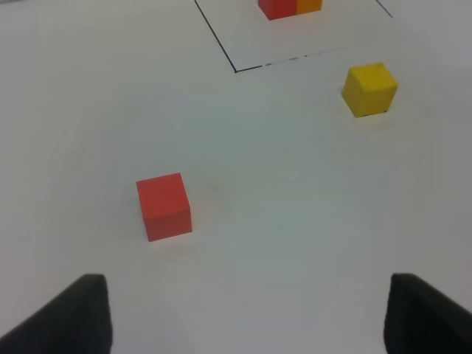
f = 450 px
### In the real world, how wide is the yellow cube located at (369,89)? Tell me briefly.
Somewhere near 6.4 cm.

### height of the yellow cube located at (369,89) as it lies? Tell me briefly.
It's 4.2 cm tall.

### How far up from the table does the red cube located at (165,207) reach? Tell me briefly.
It stands 4.0 cm high.

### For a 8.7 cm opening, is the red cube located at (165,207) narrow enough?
Yep

